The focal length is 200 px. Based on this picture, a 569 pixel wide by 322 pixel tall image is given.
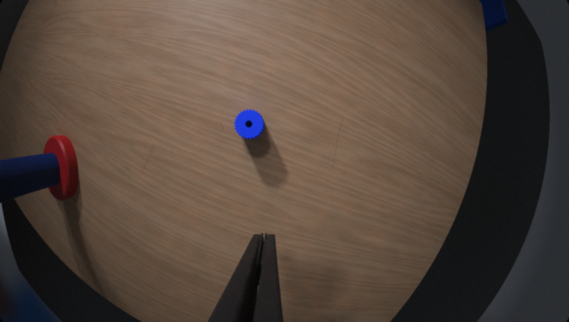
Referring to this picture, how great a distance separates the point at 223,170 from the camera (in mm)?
176

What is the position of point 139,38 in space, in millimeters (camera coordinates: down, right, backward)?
(-136, -162, -154)

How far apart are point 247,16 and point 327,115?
12.7cm

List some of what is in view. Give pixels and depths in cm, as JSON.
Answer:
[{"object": "gear", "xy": [255, 127], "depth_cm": 15.1}]

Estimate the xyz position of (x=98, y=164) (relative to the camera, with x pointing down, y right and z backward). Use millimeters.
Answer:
(4, -218, -166)

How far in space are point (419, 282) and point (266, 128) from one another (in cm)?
29.4

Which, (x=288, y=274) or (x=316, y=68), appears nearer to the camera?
(x=316, y=68)

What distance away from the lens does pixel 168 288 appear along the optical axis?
187 millimetres

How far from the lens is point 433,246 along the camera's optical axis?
20.3cm

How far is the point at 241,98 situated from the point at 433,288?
2186 millimetres

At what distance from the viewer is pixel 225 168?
176 millimetres

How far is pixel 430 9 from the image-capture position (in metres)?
0.168

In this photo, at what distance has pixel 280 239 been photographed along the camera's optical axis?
187mm

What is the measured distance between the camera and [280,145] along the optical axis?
0.580ft

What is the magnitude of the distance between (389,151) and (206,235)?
201mm

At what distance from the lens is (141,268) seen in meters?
0.183
